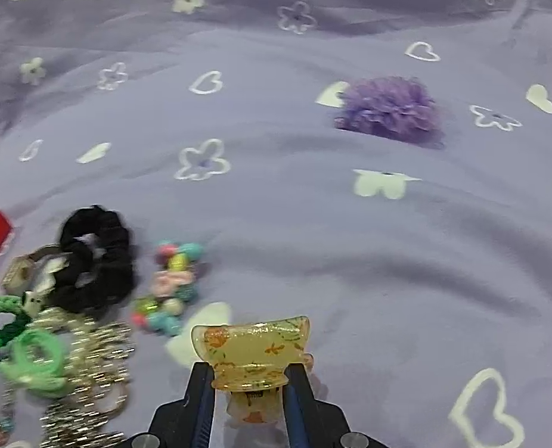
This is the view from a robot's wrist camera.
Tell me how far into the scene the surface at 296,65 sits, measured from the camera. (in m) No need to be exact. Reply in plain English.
Looks like 0.37 m.
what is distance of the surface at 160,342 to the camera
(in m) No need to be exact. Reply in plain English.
Around 0.18 m.
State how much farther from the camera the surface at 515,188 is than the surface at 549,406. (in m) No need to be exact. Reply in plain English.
0.08 m behind.
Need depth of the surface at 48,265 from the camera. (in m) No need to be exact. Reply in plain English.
Close to 0.25 m.
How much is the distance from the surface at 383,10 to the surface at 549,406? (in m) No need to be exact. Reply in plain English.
Somewhere around 0.42 m.
